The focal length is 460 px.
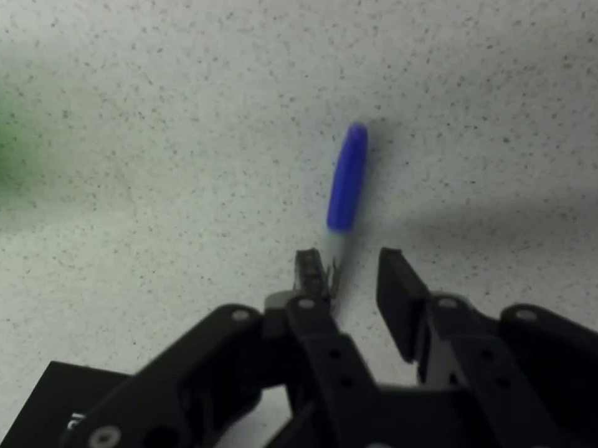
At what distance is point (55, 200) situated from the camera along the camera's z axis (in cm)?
21.8

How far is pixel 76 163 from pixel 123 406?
155 millimetres

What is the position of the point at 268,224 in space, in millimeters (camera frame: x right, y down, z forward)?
(-15, 0, 226)

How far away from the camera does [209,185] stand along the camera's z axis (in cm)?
21.5

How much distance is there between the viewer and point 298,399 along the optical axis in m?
0.109

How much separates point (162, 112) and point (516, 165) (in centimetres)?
15.8

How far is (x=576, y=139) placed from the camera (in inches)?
8.12

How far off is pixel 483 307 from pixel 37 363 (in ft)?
0.867

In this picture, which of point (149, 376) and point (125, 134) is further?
point (125, 134)

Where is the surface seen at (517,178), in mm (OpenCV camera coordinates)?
(98, -21, 215)

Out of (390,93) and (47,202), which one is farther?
(47,202)

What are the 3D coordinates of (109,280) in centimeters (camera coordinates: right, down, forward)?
(-10.4, 3.1, 24.3)

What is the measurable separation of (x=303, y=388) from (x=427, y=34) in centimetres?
14.7

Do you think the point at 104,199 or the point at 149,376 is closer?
the point at 149,376

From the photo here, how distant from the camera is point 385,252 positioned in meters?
0.171

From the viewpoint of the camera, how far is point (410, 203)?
0.220 meters

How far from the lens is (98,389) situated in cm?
26.4

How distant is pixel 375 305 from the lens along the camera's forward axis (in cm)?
25.0

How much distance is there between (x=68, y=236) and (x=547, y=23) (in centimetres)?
23.5

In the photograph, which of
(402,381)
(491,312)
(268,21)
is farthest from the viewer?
(402,381)

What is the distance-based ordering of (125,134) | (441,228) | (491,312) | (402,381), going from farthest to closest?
1. (402,381)
2. (491,312)
3. (441,228)
4. (125,134)

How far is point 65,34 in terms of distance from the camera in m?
0.181

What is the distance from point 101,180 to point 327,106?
112 millimetres
